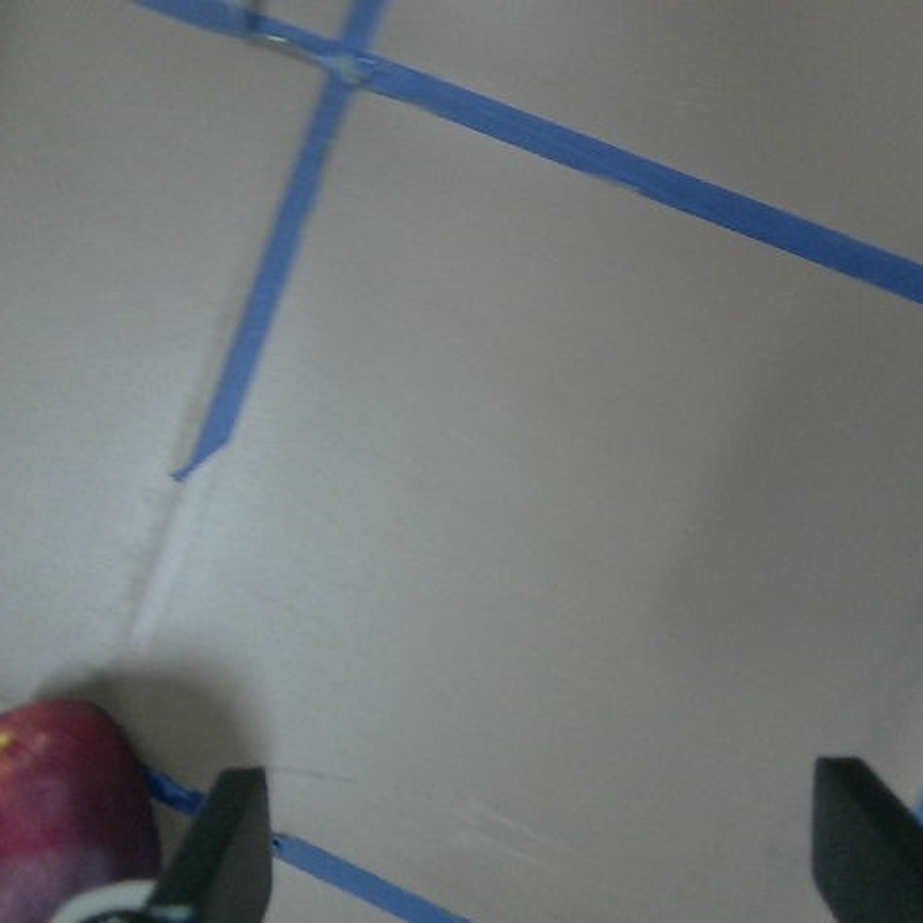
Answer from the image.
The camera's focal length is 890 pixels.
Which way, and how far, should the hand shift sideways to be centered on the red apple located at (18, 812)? The lateral shift required before the jaws line up with the red apple located at (18, 812) is 142 millimeters left.
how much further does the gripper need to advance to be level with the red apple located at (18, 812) Looking down the gripper's axis, the fingertips are behind the red apple located at (18, 812) by 91 millimeters.
